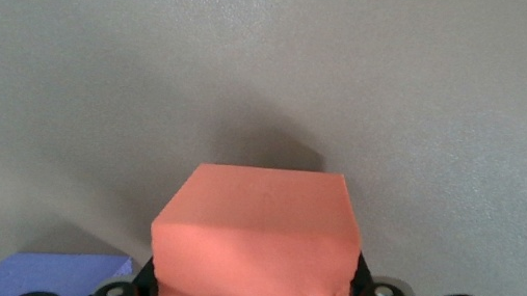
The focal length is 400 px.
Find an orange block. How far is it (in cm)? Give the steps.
Pixel: (256, 245)
Opposite edges: (154, 262), (357, 262)
Span in pixels = 357 - 154 = 203 px
Actual span: about 6.0 cm
Distance from the camera = focal length * actual span / span in pixels = 400 * 6.0 / 203 = 11.8 cm
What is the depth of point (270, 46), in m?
0.18
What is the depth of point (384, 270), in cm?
19.4
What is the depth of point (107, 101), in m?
0.19
